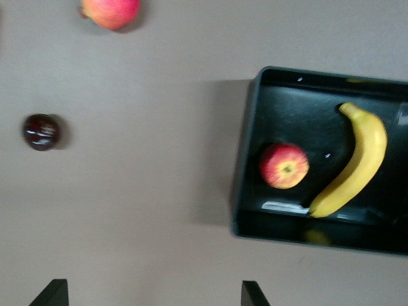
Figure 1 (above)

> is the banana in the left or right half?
right
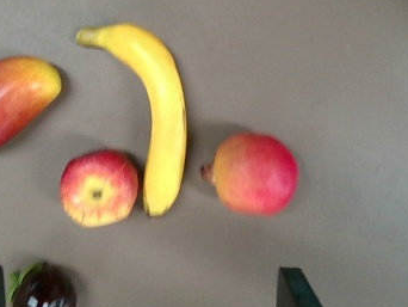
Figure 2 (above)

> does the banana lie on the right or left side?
left
